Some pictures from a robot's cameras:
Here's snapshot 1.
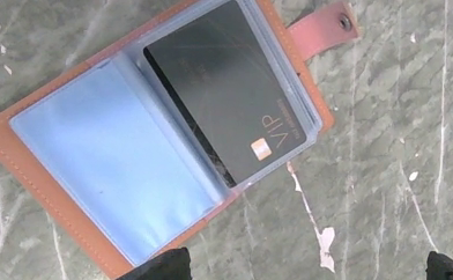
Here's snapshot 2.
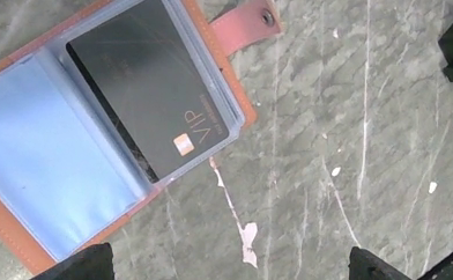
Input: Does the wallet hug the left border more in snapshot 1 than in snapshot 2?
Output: no
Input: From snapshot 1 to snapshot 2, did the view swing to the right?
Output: yes
